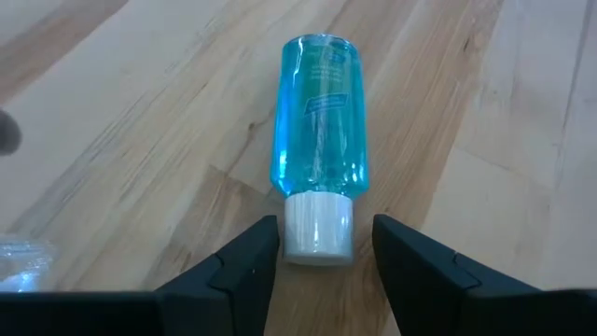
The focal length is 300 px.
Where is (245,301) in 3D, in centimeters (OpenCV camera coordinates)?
(-1.2, 2.8, 6.4)

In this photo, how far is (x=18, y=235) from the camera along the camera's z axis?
103mm

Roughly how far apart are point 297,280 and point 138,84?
0.346ft

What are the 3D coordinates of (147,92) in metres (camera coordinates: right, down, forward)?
(-0.065, -0.033, 0.129)

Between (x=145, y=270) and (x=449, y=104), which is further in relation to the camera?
(x=449, y=104)

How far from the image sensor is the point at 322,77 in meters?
0.111

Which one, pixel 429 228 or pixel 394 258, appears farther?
pixel 429 228

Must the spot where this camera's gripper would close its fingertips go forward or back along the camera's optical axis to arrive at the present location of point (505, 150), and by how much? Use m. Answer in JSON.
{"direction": "forward", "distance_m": 0.019}

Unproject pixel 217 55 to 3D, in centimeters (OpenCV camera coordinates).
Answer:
(-3.8, -5.3, 13.9)

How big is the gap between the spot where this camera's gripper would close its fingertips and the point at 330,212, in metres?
0.018

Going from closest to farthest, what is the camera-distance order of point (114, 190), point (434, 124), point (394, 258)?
point (394, 258), point (114, 190), point (434, 124)

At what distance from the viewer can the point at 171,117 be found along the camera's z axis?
125mm

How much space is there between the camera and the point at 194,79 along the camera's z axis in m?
0.133

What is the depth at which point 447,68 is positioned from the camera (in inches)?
5.70

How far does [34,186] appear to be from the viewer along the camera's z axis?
0.110 metres

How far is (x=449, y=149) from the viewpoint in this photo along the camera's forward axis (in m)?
0.127

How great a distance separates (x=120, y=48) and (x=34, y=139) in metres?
0.053

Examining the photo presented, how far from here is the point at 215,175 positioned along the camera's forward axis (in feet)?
0.382

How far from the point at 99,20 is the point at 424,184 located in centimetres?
16.7

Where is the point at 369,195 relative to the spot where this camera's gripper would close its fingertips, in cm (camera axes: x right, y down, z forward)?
(1.7, -0.9, 0.8)

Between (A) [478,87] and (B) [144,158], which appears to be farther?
(A) [478,87]

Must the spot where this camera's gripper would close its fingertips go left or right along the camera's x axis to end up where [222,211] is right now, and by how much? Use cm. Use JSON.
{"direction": "left", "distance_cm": 3.9}

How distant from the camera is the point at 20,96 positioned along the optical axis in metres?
0.124

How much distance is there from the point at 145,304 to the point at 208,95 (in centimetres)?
10.9

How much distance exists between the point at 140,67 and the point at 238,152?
2.44 inches

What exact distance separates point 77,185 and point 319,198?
0.090 metres

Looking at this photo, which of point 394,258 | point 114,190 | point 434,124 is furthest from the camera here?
point 434,124
